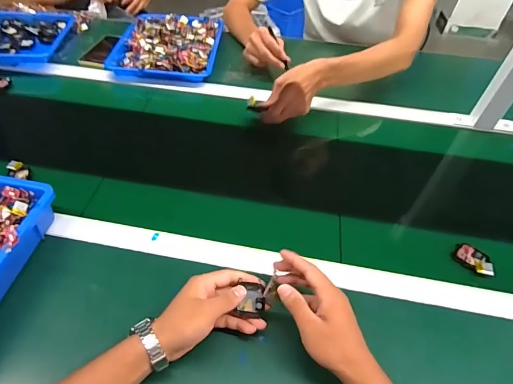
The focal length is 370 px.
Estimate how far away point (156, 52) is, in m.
0.910
